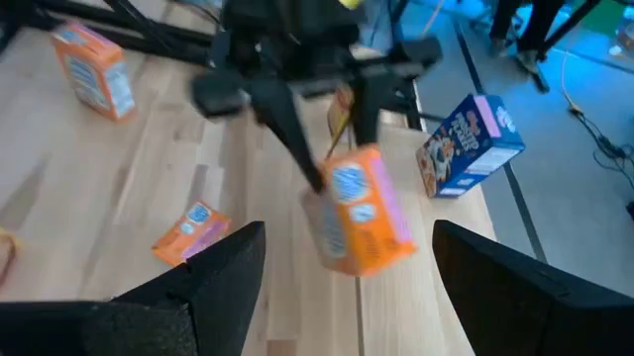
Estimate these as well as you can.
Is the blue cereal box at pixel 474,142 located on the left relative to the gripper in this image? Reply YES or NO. NO
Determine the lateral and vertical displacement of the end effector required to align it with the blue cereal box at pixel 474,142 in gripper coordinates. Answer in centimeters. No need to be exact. right: 15 / down: 3
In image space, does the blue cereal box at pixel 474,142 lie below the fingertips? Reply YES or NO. NO
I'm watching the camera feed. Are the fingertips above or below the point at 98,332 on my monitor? above
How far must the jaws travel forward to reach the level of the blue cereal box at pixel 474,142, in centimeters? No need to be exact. 24
